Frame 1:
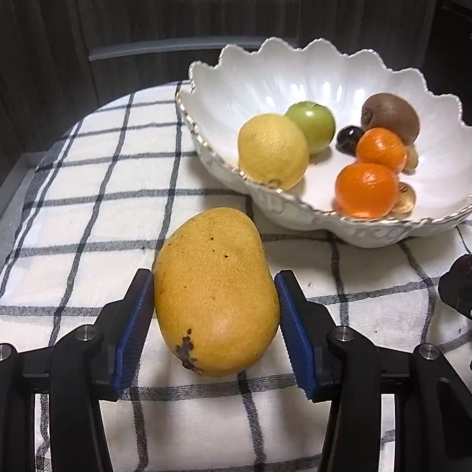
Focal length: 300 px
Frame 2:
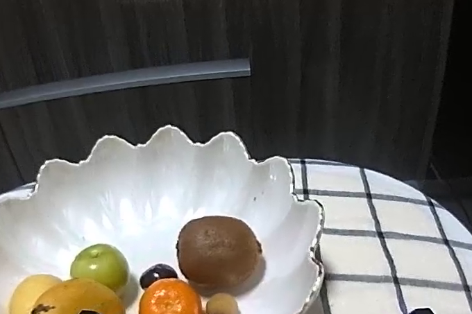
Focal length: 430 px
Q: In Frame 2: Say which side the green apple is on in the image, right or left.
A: left
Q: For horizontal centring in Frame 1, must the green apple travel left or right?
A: left
